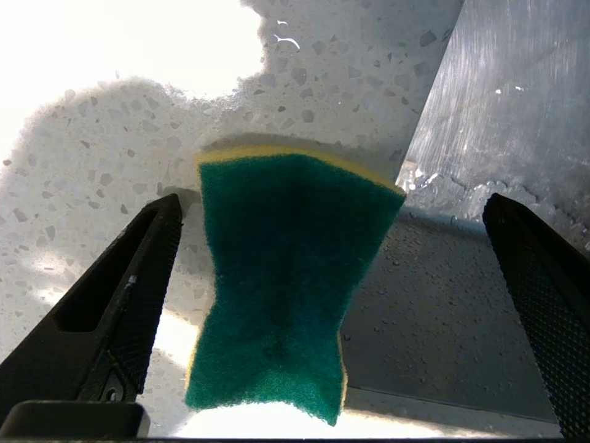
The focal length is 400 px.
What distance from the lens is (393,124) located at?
126 mm

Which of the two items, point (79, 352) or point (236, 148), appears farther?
point (236, 148)

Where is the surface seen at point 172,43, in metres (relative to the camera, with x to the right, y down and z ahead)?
(-0.036, -0.052, 0.119)

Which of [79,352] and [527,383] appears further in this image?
[527,383]

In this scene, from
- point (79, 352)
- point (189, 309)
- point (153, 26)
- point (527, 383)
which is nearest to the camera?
point (79, 352)

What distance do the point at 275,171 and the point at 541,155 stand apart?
0.307 meters

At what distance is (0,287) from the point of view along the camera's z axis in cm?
14.8

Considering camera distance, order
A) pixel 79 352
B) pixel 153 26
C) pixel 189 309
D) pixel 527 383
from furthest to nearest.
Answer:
1. pixel 527 383
2. pixel 189 309
3. pixel 153 26
4. pixel 79 352

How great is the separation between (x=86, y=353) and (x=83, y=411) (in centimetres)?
1.5

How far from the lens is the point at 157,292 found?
0.106 meters

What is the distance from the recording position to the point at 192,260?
0.478 feet

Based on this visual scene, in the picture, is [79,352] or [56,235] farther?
[56,235]

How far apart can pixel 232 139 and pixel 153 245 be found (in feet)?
0.142

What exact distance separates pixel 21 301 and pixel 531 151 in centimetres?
36.2

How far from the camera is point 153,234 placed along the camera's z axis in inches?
4.19

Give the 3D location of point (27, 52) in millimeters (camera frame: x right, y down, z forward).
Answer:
(-79, -50, 119)

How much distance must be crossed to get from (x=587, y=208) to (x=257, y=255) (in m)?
0.359

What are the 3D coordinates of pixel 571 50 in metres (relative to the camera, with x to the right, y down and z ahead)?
(0.208, -0.128, 0.297)

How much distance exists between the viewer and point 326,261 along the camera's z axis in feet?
0.414

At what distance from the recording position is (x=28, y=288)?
14.8 centimetres

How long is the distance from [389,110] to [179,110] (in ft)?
0.214

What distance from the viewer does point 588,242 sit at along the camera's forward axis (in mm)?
369

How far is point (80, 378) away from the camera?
2.71 inches
